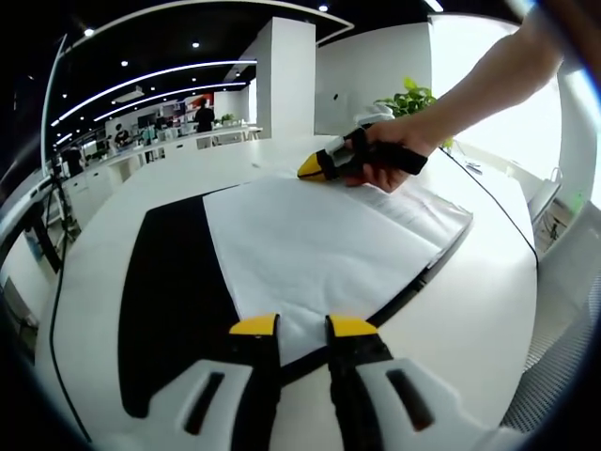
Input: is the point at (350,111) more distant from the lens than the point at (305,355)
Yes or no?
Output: yes
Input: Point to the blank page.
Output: (310,245)
